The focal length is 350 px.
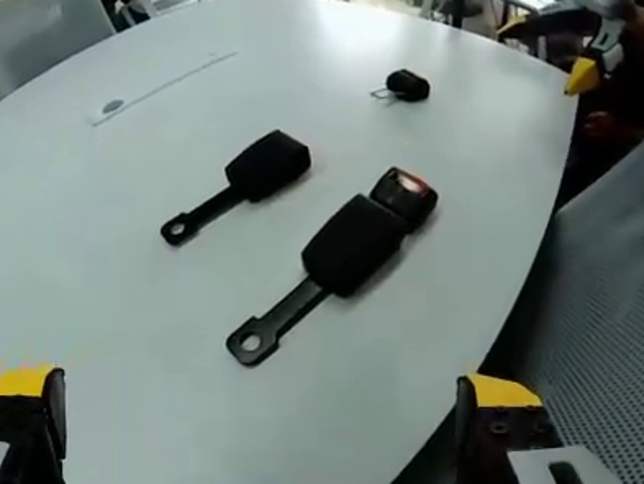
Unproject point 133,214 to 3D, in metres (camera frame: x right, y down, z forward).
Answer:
(-0.188, -0.026, 0.311)

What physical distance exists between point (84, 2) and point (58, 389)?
3.883 ft

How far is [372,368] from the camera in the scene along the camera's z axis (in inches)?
8.96

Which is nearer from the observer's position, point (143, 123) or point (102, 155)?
point (102, 155)

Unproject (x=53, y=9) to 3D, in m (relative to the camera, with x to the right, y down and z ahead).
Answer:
(-0.778, -0.698, 0.627)

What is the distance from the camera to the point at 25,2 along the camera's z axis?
0.550 meters

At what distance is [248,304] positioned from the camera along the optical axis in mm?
256

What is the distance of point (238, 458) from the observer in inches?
7.39

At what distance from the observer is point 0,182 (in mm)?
352

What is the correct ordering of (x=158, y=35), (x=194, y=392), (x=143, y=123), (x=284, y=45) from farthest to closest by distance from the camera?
(x=158, y=35)
(x=284, y=45)
(x=143, y=123)
(x=194, y=392)

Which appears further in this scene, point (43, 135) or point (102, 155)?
point (43, 135)

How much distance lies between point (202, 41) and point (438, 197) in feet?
1.928

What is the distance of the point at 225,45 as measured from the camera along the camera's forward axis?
572 millimetres

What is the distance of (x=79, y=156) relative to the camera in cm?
37.5

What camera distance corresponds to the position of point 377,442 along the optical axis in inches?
7.73

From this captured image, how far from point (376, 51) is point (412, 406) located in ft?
1.752

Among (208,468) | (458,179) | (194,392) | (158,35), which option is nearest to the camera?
(208,468)

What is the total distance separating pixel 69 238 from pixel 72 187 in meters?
0.088

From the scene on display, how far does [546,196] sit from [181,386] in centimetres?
38.7

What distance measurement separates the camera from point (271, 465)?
0.612 feet

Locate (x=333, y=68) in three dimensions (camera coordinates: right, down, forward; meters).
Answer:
(0.026, -0.263, 0.486)

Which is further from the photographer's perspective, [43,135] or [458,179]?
[43,135]

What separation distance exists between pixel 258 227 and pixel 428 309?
15.9cm
